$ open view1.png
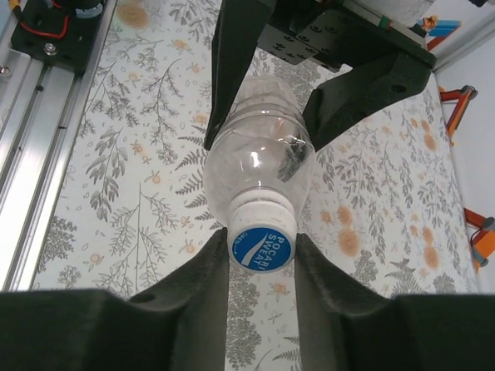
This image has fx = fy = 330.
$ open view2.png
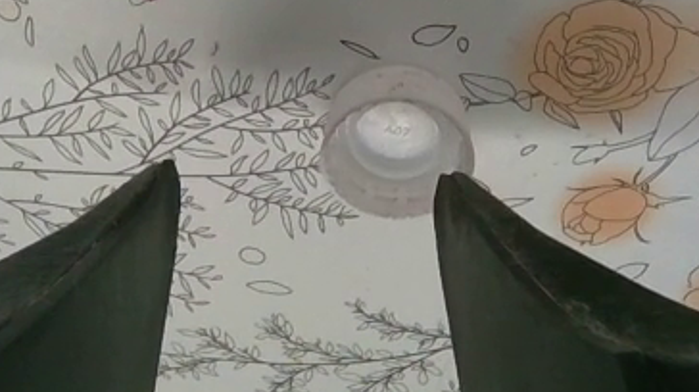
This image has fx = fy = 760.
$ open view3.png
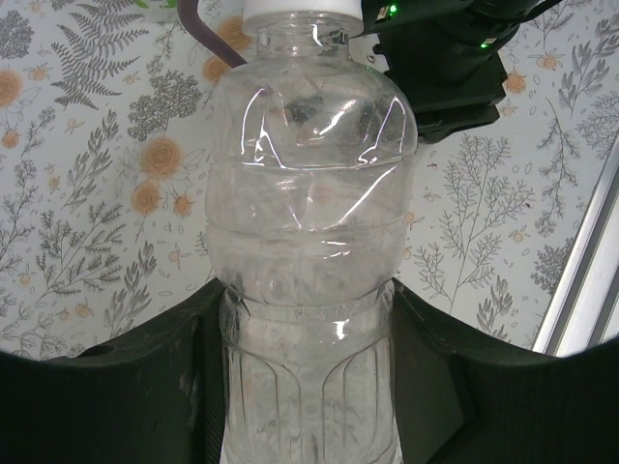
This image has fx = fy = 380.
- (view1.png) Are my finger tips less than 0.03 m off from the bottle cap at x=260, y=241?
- Yes
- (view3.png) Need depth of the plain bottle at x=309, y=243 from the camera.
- 0.100 m
